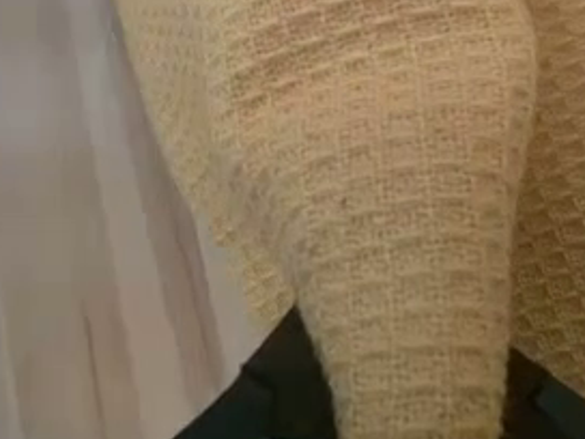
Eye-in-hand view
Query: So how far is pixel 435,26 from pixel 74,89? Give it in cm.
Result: 18.1 cm or so.
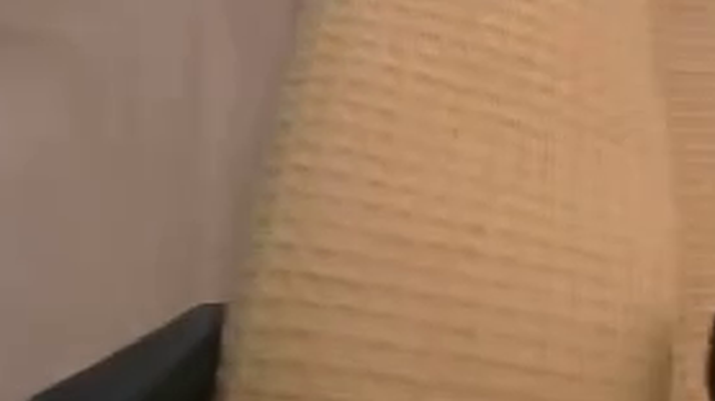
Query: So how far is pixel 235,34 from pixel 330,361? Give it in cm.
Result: 9.1 cm or so.
